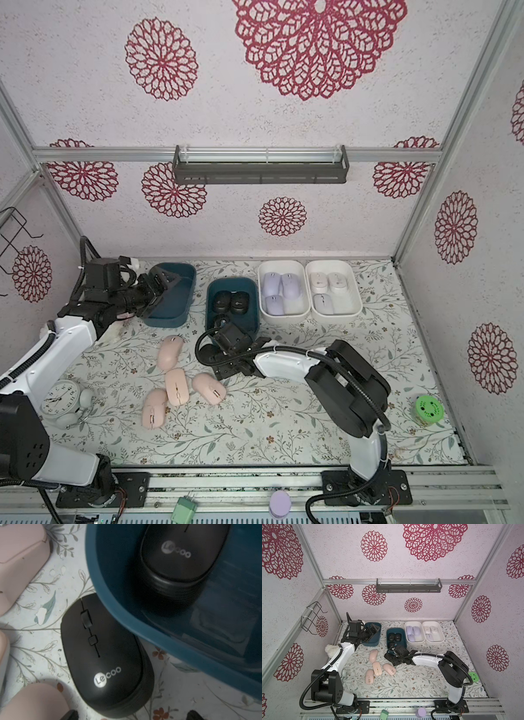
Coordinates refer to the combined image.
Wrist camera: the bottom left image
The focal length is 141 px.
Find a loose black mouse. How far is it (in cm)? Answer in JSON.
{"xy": [107, 657], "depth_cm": 9.9}
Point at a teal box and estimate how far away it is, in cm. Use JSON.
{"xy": [215, 651], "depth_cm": 11.9}
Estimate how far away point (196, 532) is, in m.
0.103
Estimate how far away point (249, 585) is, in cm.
12.2
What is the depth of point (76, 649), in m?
0.107
